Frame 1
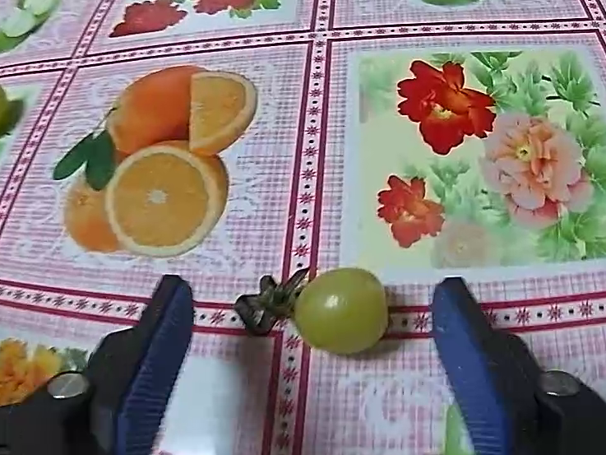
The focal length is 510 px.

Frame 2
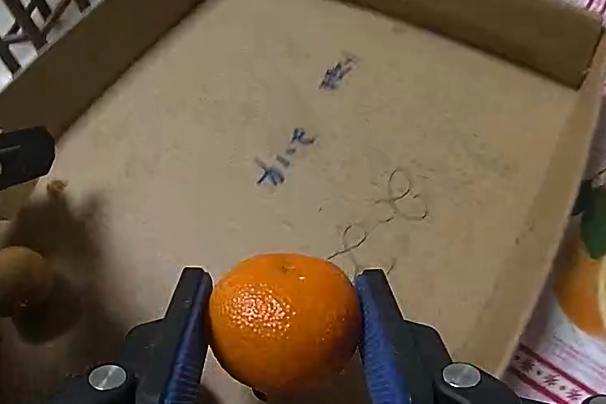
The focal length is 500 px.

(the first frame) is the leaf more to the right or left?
Left

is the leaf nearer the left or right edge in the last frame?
Right

